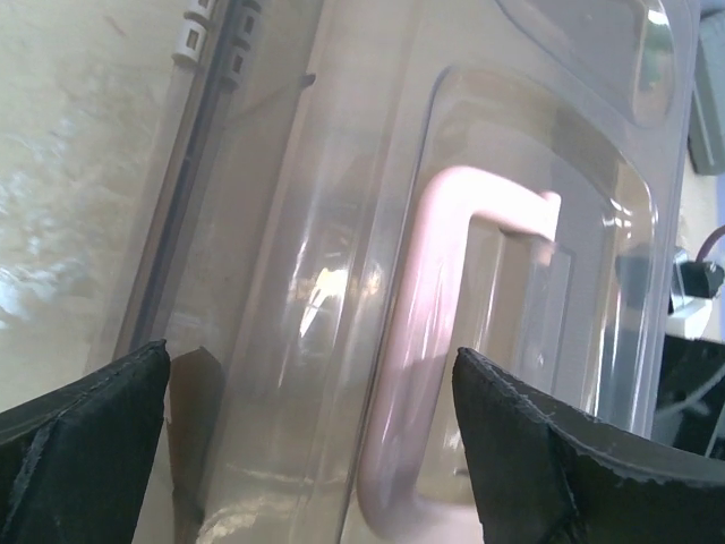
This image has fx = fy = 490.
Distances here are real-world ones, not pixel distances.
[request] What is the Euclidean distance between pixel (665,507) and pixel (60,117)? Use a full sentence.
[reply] From pixel (665,507) to pixel (60,117) it is 310 millimetres.
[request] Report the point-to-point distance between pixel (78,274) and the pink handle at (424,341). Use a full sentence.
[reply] The 3D distance between pixel (78,274) and the pink handle at (424,341) comes to 224 millimetres.
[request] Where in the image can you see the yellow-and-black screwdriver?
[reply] I can't tell, because I don't see any yellow-and-black screwdriver.
